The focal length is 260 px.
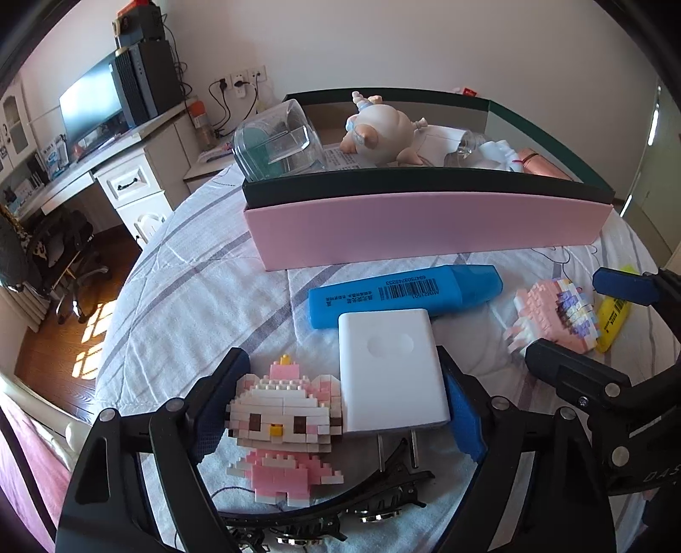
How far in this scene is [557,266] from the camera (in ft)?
0.457

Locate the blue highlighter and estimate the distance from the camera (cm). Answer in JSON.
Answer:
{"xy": [404, 294], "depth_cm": 12.1}

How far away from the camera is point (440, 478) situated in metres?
0.076

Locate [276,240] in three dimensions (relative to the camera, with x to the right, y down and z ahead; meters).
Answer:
(-0.032, -0.021, 0.138)

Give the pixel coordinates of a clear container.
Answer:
(277,145)

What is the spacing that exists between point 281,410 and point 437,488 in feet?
0.232

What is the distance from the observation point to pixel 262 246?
0.463 feet

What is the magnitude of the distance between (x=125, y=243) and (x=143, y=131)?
1.146m

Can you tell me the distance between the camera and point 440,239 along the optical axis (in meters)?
0.145

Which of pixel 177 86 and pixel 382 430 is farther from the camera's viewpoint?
pixel 177 86

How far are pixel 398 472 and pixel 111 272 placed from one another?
1.872 meters

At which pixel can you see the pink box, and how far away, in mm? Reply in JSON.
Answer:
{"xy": [426, 230], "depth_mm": 139}

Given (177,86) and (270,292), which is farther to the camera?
(177,86)

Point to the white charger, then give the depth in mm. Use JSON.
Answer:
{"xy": [392, 370], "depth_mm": 91}

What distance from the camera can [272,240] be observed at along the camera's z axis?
0.138m

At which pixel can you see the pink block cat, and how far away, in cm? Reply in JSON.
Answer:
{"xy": [285, 421], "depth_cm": 7.8}

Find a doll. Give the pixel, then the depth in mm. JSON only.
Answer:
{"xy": [383, 132], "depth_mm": 135}

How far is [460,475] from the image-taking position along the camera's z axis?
7.5cm

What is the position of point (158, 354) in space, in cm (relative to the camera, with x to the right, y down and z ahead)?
(-9.8, 4.1, 11.8)

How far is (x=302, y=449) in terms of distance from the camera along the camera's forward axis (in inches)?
2.92

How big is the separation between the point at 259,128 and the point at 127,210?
3.641 ft

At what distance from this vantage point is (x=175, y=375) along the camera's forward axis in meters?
0.111

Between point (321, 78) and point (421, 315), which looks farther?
point (321, 78)
